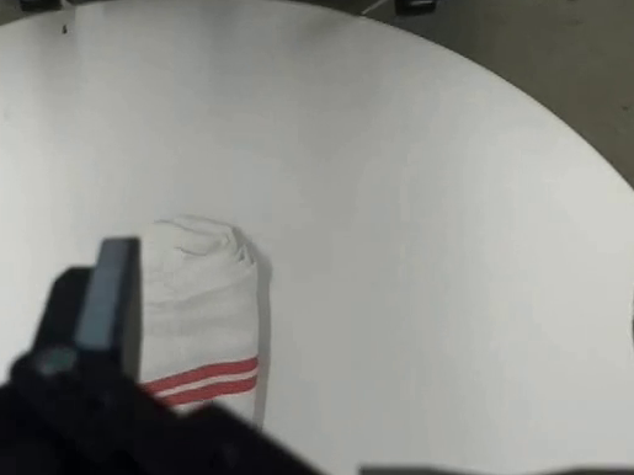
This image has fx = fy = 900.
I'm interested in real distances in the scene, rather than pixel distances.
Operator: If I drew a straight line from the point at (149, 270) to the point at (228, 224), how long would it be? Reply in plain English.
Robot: Between the point at (149, 270) and the point at (228, 224), the distance is 0.072 m.
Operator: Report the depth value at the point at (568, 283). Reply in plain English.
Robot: Looking through the camera, the point at (568, 283) is about 0.754 m away.
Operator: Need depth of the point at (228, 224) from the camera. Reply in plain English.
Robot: The distance between the lens and the point at (228, 224) is 0.704 m.
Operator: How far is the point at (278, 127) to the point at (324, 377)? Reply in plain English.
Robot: The estimated distance from the point at (324, 377) to the point at (278, 127) is 0.204 m.
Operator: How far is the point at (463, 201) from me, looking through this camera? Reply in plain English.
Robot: The camera is separated from the point at (463, 201) by 0.729 m.
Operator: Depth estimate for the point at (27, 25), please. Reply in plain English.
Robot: The distance between the lens and the point at (27, 25) is 0.654 m.
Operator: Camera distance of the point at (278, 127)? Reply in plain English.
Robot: Seen from the camera, the point at (278, 127) lies at a depth of 0.697 m.
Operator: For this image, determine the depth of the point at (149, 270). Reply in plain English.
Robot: Looking through the camera, the point at (149, 270) is about 0.681 m away.
